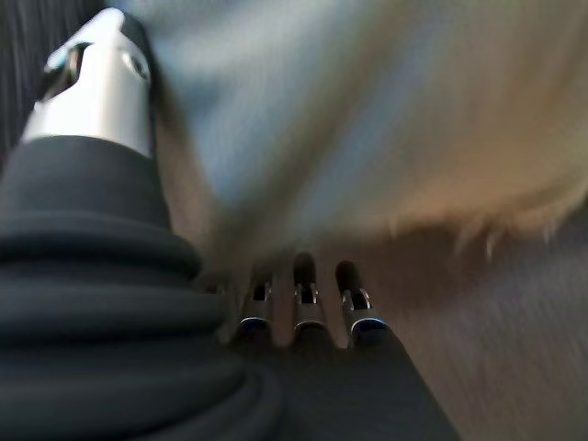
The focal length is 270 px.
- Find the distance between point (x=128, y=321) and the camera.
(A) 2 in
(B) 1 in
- A
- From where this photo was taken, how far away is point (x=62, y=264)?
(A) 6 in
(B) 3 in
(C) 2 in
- C
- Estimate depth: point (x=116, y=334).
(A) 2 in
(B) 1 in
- A
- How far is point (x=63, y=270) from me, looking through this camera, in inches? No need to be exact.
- 2 in
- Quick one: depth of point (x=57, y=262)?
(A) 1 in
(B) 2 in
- B
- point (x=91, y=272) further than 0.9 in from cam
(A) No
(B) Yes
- B
